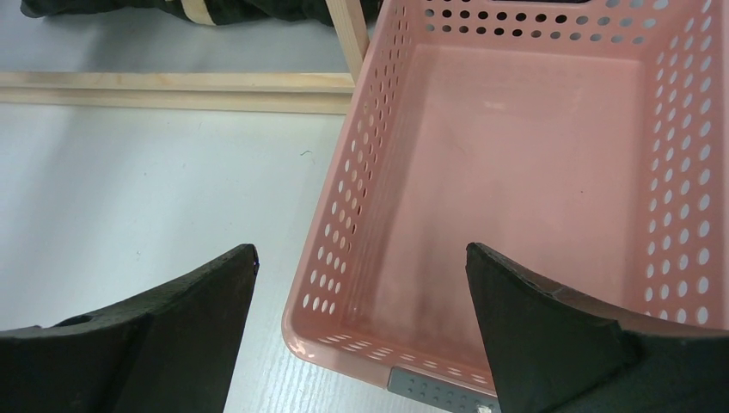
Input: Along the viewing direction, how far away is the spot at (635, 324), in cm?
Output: Maybe 7 cm.
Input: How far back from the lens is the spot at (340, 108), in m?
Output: Roughly 0.33 m from the viewpoint.
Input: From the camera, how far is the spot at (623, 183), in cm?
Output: Close to 27 cm.
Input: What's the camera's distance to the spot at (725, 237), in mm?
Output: Roughly 176 mm from the viewpoint.
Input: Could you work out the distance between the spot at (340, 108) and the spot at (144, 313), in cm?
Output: Approximately 27 cm.
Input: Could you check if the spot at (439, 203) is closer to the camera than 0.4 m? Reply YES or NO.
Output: YES
